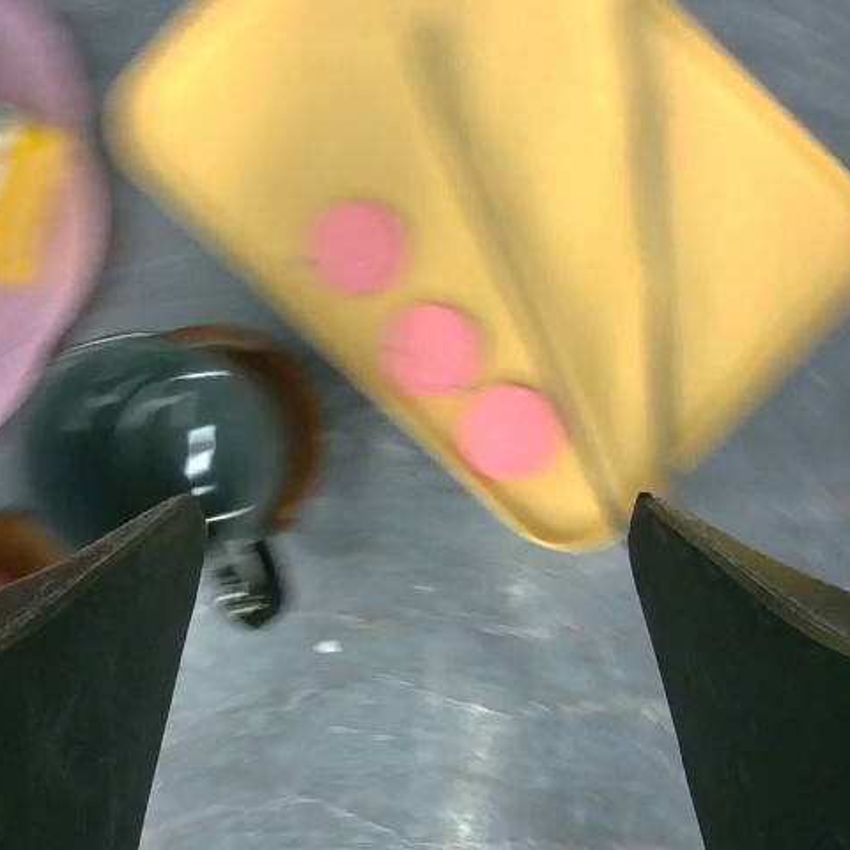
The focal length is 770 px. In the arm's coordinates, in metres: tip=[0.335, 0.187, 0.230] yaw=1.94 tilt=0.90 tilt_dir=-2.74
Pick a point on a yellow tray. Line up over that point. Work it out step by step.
Yellow tray: pixel (275, 123)
Spot straight below the gripper: (436, 470)
Error right in the image ≈ -0.074 m
Error up in the image ≈ 0.166 m
Image right, in the arm's axes = (cos(yaw), sin(yaw)) = (cos(1.94), sin(1.94)) = (-0.361, 0.933)
Image up, in the arm's axes = (-sin(yaw), cos(yaw)) = (-0.933, -0.361)
Move = error right · image right + error up · image up = -0.074 · (-0.361, 0.933) + 0.166 · (-0.933, -0.361) = (-0.128, -0.129) m
Goal = tip + move = (0.335, 0.187) + (-0.128, -0.129) = (0.207, 0.058) m
Distance to move = √((-0.128)² + (-0.129)²) = 0.182 m
Already lined up (within 0.02 m)? 0.182 ≥ 0.02, so no
